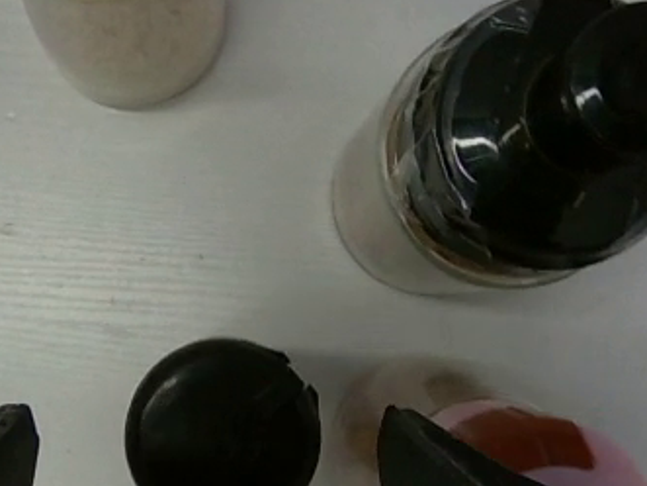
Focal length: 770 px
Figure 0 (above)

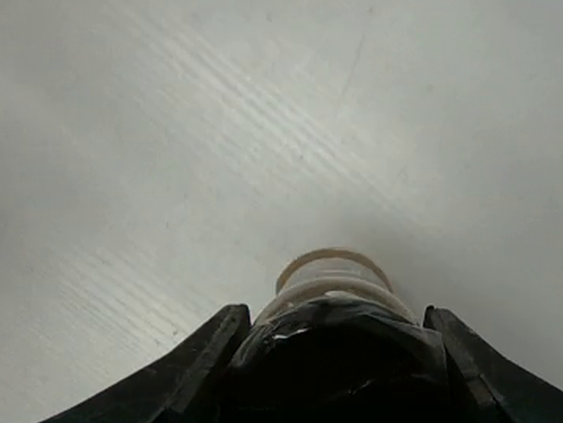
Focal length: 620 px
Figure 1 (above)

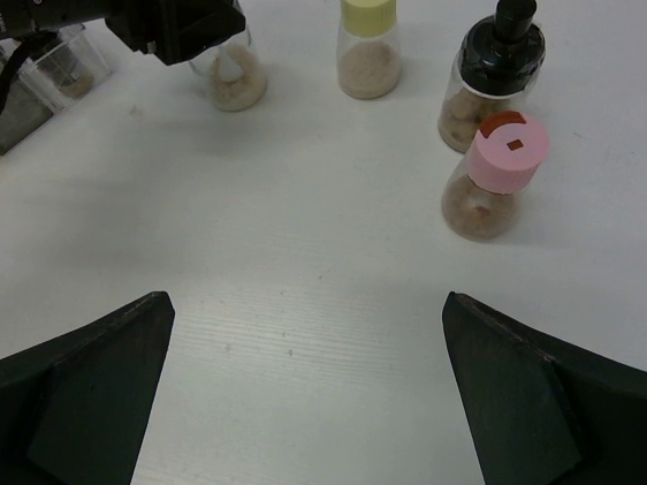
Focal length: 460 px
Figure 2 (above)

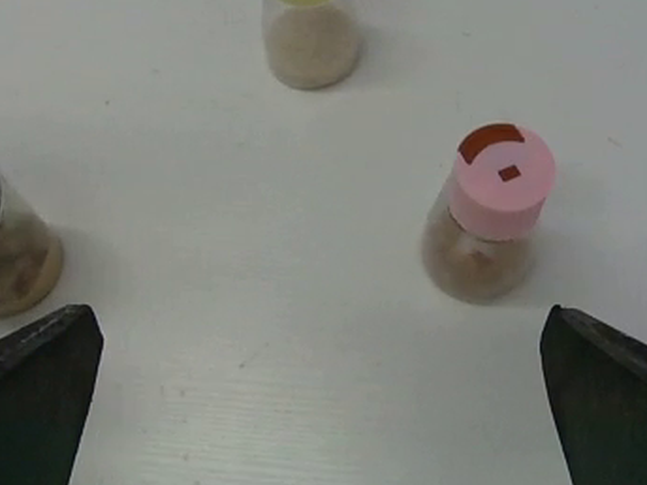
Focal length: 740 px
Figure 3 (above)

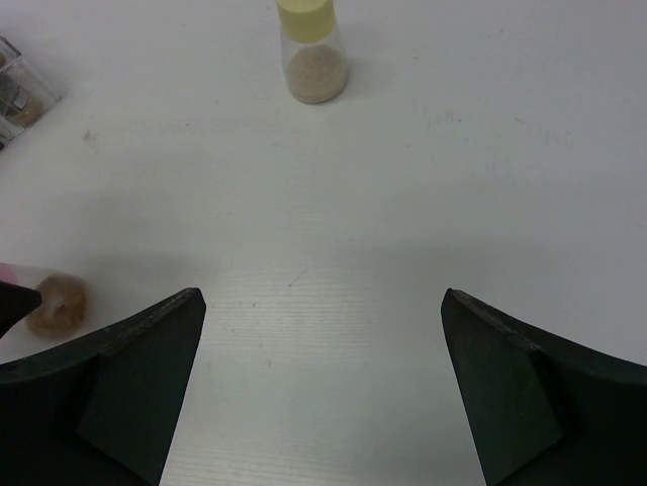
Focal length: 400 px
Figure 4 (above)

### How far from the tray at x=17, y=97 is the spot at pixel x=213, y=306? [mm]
approx. 298 mm

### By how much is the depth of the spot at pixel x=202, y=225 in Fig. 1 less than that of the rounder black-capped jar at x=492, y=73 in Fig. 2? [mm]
69 mm

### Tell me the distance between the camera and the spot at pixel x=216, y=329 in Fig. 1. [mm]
approx. 124 mm

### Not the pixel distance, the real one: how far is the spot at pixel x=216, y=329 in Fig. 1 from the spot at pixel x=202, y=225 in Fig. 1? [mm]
approx. 133 mm

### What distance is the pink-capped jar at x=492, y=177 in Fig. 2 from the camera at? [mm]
approx. 303 mm

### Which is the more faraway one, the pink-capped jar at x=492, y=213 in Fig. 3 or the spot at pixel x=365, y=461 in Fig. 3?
the spot at pixel x=365, y=461 in Fig. 3

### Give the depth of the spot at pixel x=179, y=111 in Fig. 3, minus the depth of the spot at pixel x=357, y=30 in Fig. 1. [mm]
233 mm

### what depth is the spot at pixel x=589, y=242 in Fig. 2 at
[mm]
approx. 377 mm

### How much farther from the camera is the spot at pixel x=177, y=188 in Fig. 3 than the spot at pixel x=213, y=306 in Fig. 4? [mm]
110 mm

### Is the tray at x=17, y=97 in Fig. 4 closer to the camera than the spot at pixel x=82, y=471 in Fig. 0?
no

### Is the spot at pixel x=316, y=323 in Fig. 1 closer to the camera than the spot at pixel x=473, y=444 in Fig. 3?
yes

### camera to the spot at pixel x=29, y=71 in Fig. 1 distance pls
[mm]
approx. 261 mm

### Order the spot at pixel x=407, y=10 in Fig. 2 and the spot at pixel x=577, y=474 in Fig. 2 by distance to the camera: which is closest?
the spot at pixel x=577, y=474 in Fig. 2

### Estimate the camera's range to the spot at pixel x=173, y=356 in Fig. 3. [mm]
approx. 419 mm

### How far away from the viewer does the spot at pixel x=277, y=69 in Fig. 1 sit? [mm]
approx. 251 mm

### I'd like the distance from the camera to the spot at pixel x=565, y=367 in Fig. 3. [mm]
approx. 135 mm

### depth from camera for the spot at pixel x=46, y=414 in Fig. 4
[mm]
approx. 67 mm

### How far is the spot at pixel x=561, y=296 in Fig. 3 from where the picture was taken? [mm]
approx. 424 mm

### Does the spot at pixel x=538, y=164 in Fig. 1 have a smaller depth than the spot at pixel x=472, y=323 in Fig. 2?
no

